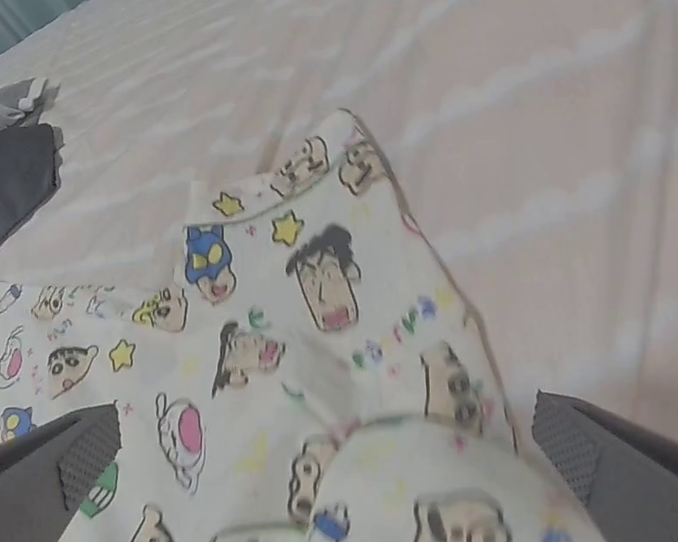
Please report the distance between the lens and point (112, 491). (in mm) Return JSON. -> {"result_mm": 253}
If I'm looking through this camera, how far away is point (642, 107), in mm? Return JSON. -> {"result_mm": 195}
How far off is point (211, 119) from whoever took this picture, in mm? Return JSON. -> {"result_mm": 414}
Tell me: point (206, 484) or point (228, 337), which is nearer the camera? Return JSON. -> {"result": "point (206, 484)"}
Where along the depth axis is point (446, 299), counting from the camera, in mm? Return JSON. -> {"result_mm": 227}
Point (97, 226) is how far from the camera, in mm? Return JSON. -> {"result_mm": 403}
What distance is there between point (206, 484) and point (446, 299), in mm? Return JSON. -> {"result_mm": 167}
